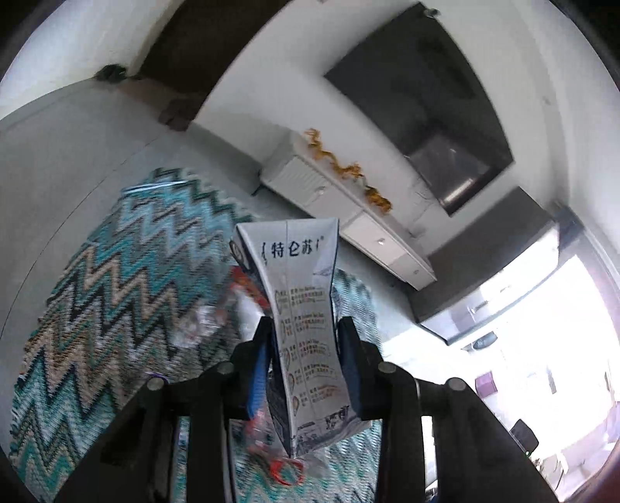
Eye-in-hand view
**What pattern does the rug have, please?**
Zigzag chevron stripes.

**The flattened milk carton at (300, 310) is how far from the spot at (474, 349)?**
They're about 401.4 centimeters apart.

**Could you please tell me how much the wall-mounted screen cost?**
Sorry, the photo can't tell me its price.

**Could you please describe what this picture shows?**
A black gripper holds a printed white package above a patterned rug with some litter on it, in a room with a low white cabinet and a dark wall-mounted screen.

**Let me check the distance from the spot at (234, 121) to the spot at (294, 199).**
66.9 centimeters or so.

